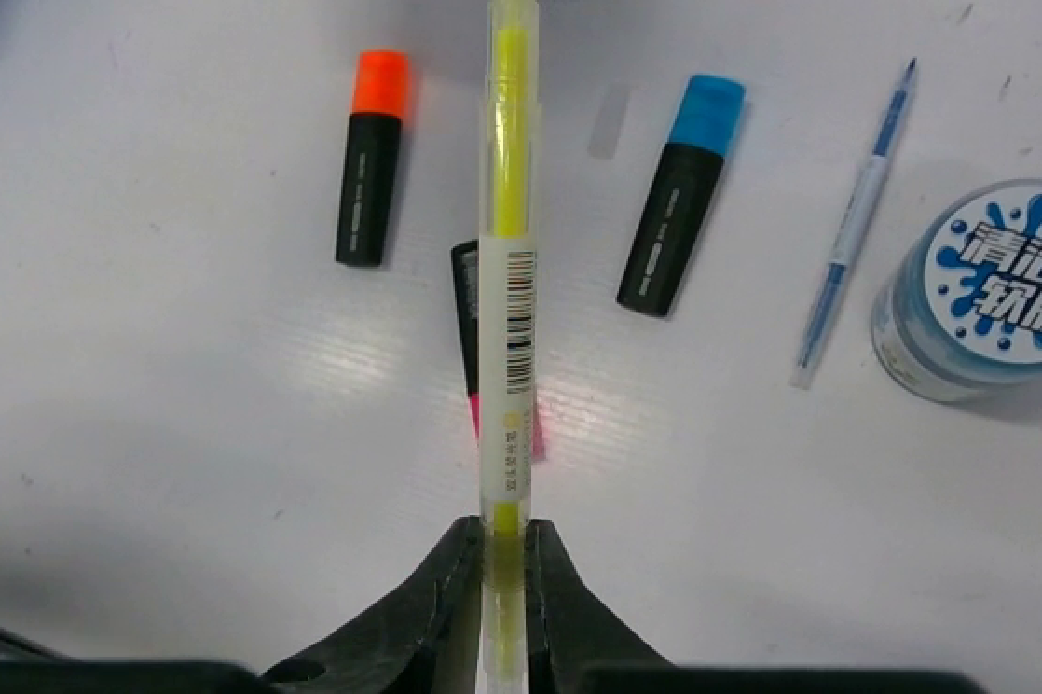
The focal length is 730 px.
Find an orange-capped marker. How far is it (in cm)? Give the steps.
Pixel: (381, 84)
Opposite edges: (355, 266), (388, 51)
Apparent span = √((388 − 355)² + (266 − 51)²) = 218 px
Actual span ≈ 10.7 cm
Depth = focal length × actual span / apparent span = 730 × 10.7 / 218 = 35.8 cm
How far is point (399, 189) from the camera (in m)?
0.364
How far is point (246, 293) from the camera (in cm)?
38.1
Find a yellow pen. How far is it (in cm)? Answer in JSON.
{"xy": [509, 107], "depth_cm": 11.4}
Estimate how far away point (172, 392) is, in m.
0.388
